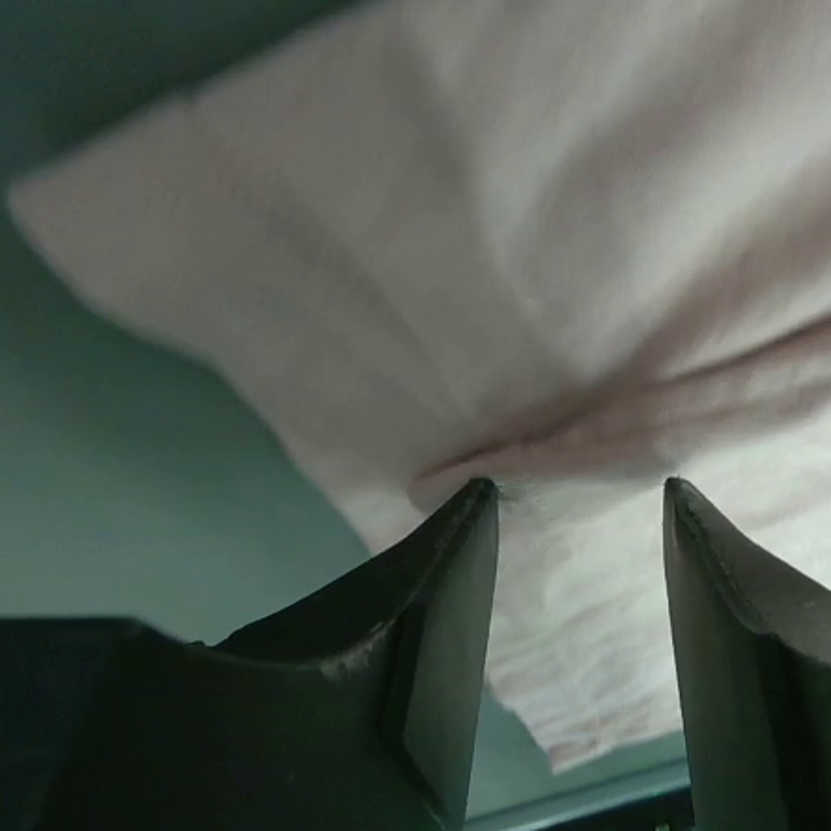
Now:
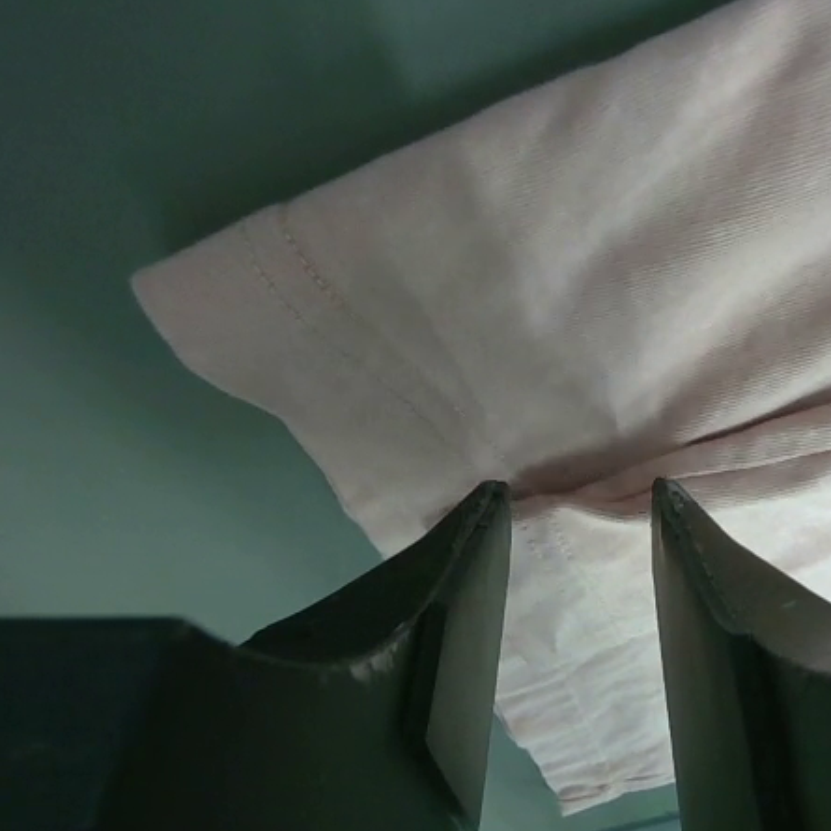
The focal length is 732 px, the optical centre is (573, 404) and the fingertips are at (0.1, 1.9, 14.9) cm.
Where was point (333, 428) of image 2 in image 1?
[276, 371]
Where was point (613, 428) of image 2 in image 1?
[596, 364]
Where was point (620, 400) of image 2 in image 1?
[602, 330]
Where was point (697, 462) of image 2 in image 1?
[689, 401]
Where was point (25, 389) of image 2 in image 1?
out of view
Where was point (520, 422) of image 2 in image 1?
[492, 359]
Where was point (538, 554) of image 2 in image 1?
[519, 513]
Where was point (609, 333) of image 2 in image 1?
[587, 250]
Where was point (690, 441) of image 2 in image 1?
[681, 377]
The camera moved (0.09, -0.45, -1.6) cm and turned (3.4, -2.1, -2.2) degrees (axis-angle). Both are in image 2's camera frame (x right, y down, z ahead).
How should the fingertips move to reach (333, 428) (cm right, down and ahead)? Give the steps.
Match in image 1: (276, 371)
Lens distortion: small
Without the rotation = (276, 371) rotated by (-3.4, 2.1, 2.2) degrees = (308, 404)
Disparity in x = 308 - 333 = -25 px
Pixels from centre = 308 - 573 = -265 px
Depth = (focal length · move right - pixels from centre · move ahead) / disparity = (732 · 0.09 - (-265) · (-1.6)) / (-25) = (65.88 - 424) / (-25) = -358.12 / (-25) = 14.3 cm
Right of the camera = (x - centre x) · depth / focal length = (333 - 573) · 14.3 / 732 = -4.7 cm
Down from the camera = (y - centre y) · depth / focal length = (428 - 404) · 14.3 / 732 = 0.5 cm
From the fingertips = (right, down, depth) - fingertips = (-4.7, 0.5, 14.3) - (0.1, 1.9, 14.9) = (-4.8, -1.4, -0.6) cm
Would the fingertips close on that exact spot? maybe
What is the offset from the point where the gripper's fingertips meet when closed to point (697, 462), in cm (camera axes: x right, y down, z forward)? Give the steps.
Match in image 1: (689, 401)
Lens distortion: small
Without the rotation = (689, 401) rotated by (-3.4, 2.1, 2.2) degrees = (716, 450)
Disparity in x = 716 - 697 = 19 px
Pixels from centre = 716 - 573 = 143 px
Depth = (focal length · move right - pixels from centre · move ahead) / disparity = (732 · 0.09 - 143 · (-1.6)) / 19 = (65.88 - (-228.8)) / 19 = 294.68 / 19 = 15.5 cm
Right of the camera = (x - centre x) · depth / focal length = (697 - 573) · 15.5 / 732 = 2.6 cm
Down from the camera = (y - centre y) · depth / focal length = (462 - 404) · 15.5 / 732 = 1.2 cm
From the fingertips = (right, down, depth) - fingertips = (2.6, 1.2, 15.5) - (0.1, 1.9, 14.9) = (2.5, -0.7, 0.6) cm
Would the fingertips close on that exact spot? maybe
